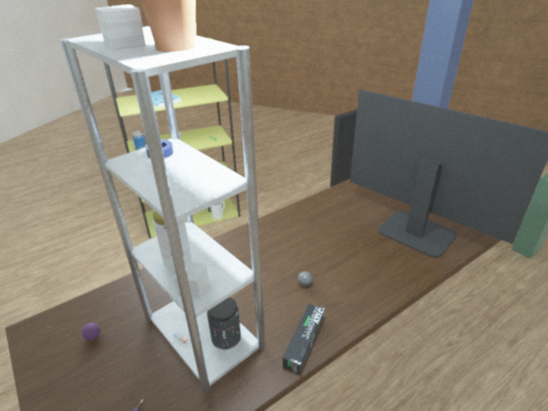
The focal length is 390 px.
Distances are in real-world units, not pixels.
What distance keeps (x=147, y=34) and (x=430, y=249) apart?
101.2 cm

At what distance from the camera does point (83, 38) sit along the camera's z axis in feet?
2.192

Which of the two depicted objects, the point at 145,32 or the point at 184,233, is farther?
the point at 184,233

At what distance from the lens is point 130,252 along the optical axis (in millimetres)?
916

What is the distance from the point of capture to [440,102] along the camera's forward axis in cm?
237.4

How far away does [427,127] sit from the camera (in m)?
1.142

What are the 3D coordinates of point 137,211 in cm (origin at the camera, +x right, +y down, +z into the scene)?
(-93.9, 4.4, 270.1)

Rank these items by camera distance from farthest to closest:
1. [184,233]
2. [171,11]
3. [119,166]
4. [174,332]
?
1. [174,332]
2. [184,233]
3. [119,166]
4. [171,11]

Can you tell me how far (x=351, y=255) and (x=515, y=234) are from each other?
46.2 centimetres

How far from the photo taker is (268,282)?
1.157 metres

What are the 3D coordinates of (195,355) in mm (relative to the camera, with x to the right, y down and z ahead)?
(-161, 308, 806)

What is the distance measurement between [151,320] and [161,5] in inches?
31.28

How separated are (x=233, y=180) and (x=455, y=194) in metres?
0.767

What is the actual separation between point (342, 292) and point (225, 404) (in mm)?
440

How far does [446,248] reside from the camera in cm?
125.8

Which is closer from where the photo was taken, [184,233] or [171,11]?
[171,11]

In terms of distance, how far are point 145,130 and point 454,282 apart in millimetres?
1988

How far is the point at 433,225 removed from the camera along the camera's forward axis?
1.351 m

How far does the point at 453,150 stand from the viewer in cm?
112.0

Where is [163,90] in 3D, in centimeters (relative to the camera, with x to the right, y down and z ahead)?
(-23.0, -23.8, 81.3)

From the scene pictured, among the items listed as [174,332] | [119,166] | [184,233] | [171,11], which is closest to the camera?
[171,11]

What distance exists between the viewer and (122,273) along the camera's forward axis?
2.200 meters

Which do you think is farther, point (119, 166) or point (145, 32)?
point (119, 166)
